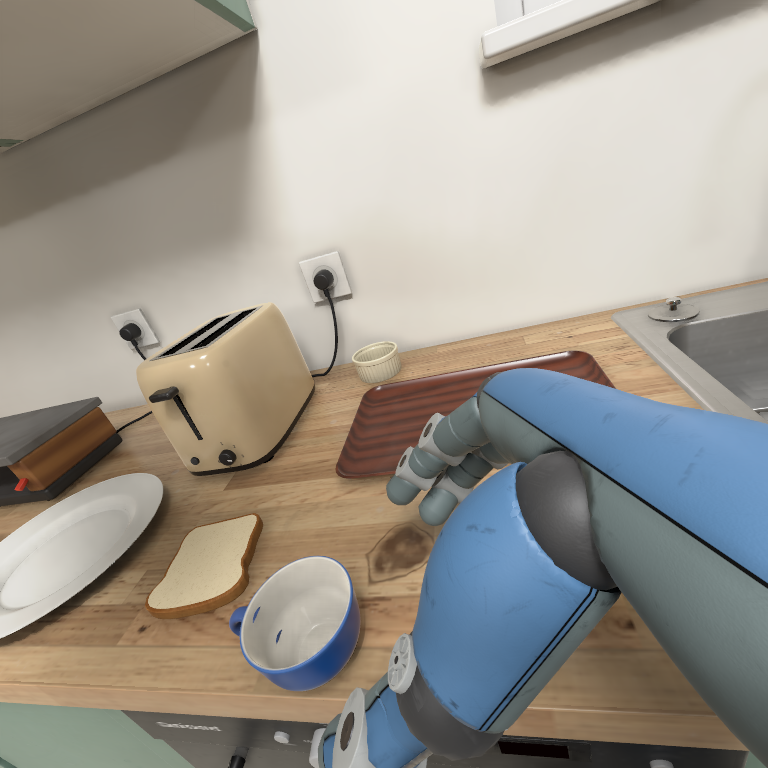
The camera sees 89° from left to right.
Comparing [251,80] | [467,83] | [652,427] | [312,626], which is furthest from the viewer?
[251,80]

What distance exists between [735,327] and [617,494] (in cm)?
69.8

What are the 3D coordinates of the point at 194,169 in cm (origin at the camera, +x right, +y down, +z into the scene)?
(-34.5, -39.1, 70.7)

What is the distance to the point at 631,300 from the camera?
703 millimetres

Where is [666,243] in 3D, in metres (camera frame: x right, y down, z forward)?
(0.474, -0.236, 0.650)

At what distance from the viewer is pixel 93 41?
488 mm

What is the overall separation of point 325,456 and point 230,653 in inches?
10.39

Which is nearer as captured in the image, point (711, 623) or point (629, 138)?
point (711, 623)

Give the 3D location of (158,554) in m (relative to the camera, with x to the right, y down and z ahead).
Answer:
(-0.279, 0.211, 0.481)

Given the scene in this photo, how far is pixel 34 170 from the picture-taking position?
75.2cm

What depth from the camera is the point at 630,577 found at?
8.1cm

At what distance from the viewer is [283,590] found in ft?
1.07

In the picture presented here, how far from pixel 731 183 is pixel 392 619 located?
781mm

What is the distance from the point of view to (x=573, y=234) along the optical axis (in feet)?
2.18

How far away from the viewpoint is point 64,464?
2.286 ft

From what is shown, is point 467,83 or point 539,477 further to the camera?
point 467,83

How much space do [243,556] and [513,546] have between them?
0.39m

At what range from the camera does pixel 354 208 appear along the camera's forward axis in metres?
0.70

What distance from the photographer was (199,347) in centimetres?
54.3

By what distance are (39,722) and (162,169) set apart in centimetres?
92.1

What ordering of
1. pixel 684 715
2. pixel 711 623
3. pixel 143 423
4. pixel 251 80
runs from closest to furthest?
1. pixel 711 623
2. pixel 684 715
3. pixel 251 80
4. pixel 143 423

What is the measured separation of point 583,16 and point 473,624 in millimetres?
692

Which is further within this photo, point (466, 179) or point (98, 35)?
point (466, 179)
